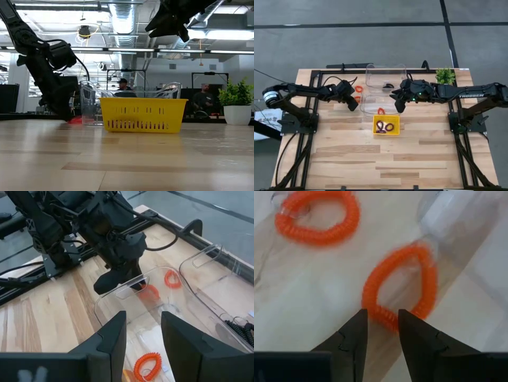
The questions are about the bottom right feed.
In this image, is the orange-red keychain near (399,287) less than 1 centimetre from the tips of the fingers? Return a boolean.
false
